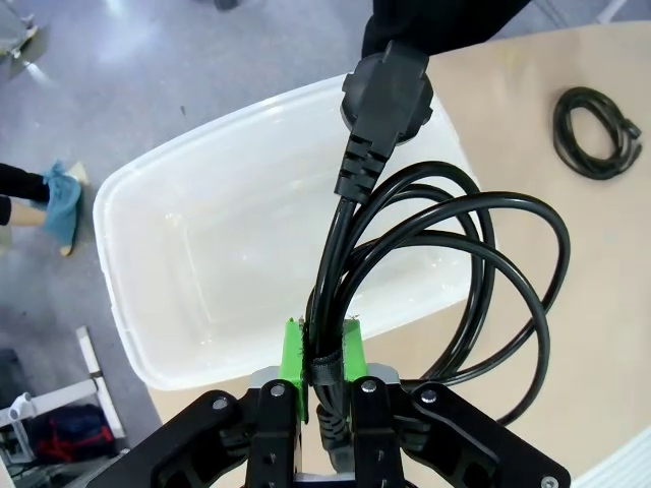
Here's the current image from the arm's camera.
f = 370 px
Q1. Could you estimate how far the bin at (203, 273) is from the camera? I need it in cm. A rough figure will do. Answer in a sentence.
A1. As far as I can tell, the bin at (203, 273) is 40 centimetres from the camera.

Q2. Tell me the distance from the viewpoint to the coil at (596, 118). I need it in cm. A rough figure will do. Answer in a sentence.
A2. In this image, the depth of the coil at (596, 118) is roughly 38 centimetres.

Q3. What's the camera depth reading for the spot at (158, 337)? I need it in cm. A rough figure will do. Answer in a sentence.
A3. The distance between the lens and the spot at (158, 337) is 34 centimetres.

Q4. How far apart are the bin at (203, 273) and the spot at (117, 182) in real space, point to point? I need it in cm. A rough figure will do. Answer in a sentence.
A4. The 3D distance between the bin at (203, 273) and the spot at (117, 182) comes to 14 centimetres.

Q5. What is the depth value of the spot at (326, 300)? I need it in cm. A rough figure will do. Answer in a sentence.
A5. The distance between the camera and the spot at (326, 300) comes out to 13 centimetres.

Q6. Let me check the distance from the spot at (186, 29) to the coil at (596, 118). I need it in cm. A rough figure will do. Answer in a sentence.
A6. The spot at (186, 29) and the coil at (596, 118) are 167 centimetres apart.

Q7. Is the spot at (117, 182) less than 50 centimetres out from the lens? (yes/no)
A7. yes

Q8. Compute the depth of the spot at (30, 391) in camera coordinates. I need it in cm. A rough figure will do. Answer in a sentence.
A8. The distance between the lens and the spot at (30, 391) is 136 centimetres.

